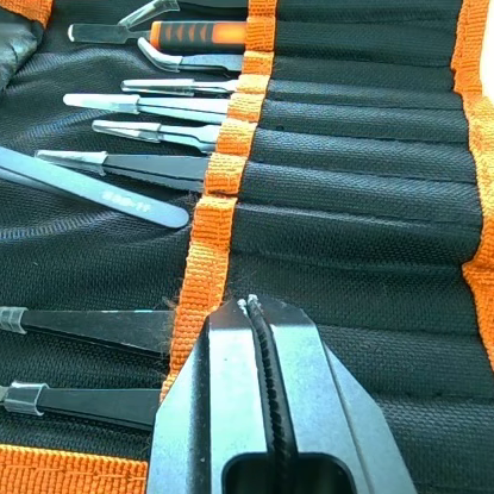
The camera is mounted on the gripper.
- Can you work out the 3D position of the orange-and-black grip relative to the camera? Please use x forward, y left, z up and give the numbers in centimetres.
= (15.8, 0.6, 8.3)
